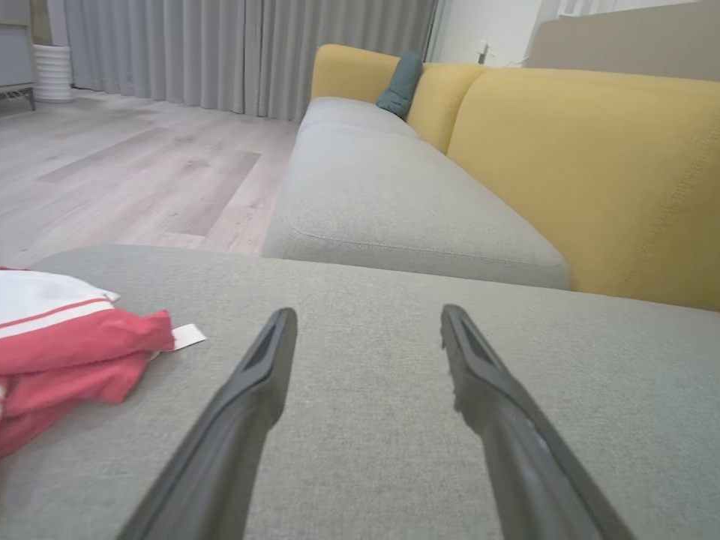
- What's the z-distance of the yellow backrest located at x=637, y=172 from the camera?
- 61.4cm
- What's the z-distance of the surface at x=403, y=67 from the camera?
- 227.3cm
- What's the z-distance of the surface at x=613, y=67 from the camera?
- 112.7cm
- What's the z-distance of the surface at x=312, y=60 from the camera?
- 333.5cm
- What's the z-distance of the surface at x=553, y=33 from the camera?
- 147.4cm
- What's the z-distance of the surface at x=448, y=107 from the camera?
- 161.2cm
